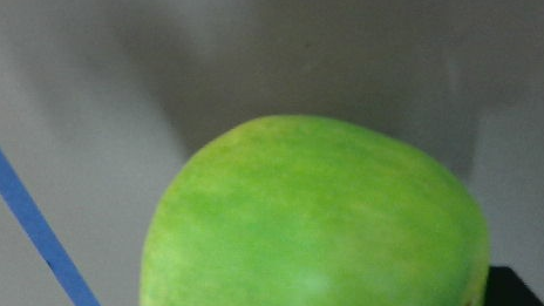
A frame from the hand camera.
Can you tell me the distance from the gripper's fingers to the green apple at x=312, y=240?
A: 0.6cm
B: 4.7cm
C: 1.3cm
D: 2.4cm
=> B
